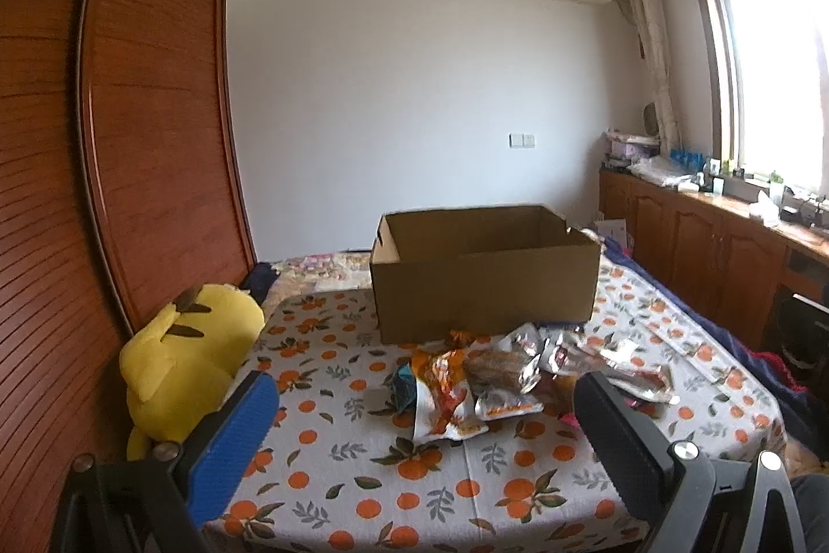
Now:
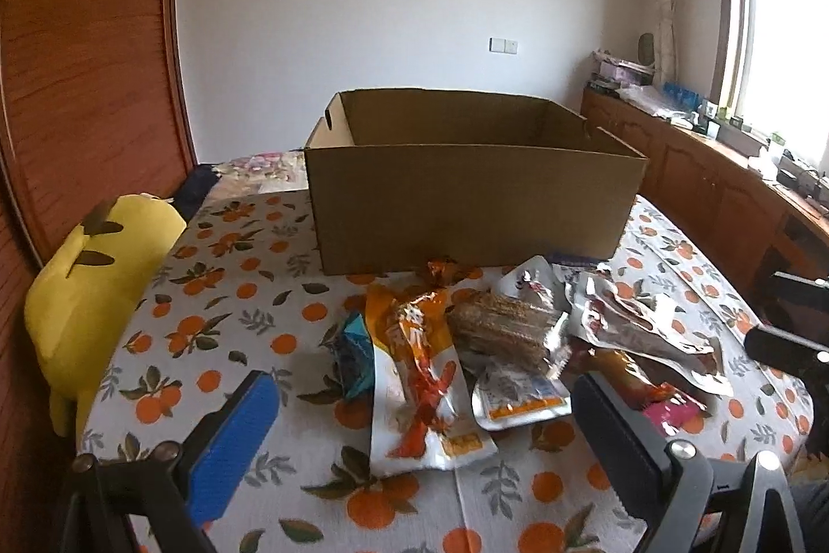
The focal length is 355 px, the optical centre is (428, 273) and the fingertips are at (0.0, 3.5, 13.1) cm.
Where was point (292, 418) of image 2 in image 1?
[364, 424]
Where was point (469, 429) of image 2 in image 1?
[474, 423]
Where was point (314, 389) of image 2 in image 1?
[379, 408]
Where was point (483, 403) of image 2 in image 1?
[482, 408]
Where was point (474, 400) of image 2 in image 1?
[477, 406]
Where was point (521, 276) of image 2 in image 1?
[514, 338]
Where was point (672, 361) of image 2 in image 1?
[623, 383]
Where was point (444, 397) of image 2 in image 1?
[458, 406]
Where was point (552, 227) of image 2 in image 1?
[539, 303]
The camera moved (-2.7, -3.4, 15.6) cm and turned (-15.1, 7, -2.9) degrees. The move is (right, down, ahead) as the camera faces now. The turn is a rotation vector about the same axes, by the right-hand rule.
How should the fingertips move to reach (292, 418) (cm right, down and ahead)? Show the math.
Match in image 1: (364, 424)
Lens distortion: noticeable, but triangulation still works here
With the camera's turn undone = (364, 424) rotated by (15.1, -7, 2.9) degrees = (319, 321)
Shift in y = 321 - 418 = -97 px
Pixels from centre = 321 - 273 = 48 px
Depth = (focal length * move down - pixels from centre * move ahead) / shift = (355 * (-3.4) - 48 * 15.6) / (-97) = (-1207 - 748.8) / (-97) = -1955.8 / (-97) = 20.2 cm
Right of the camera ≈ -8.8 cm
Down from the camera ≈ 9.3 cm
From the fingertips = (right, down, depth) - fingertips = (-8.8, 9.3, 20.2) - (0.0, 3.5, 13.1) = (-8.8, 5.8, 7.1) cm
Is that point where the fingertips would close? no
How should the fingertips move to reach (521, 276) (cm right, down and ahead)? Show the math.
Match in image 1: (514, 338)
Lens distortion: small
With the camera's turn undone = (514, 338) rotated by (15.1, -7, 2.9) degrees = (467, 246)
Shift in x = 467 - 521 = -54 px
Pixels from centre = 467 - 428 = 39 px
Depth = (focal length * move right - pixels from centre * move ahead) / shift = (355 * (-2.7) - 39 * 15.6) / (-54) = (-958.5 - 608.4) / (-54) = -1566.9 / (-54) = 29.0 cm
Right of the camera ≈ 7.8 cm
Down from the camera ≈ 0.3 cm
From the fingertips = (right, down, depth) - fingertips = (7.8, 0.3, 29.0) - (0.0, 3.5, 13.1) = (7.8, -3.2, 15.9) cm
Is that point where the fingertips would close? no
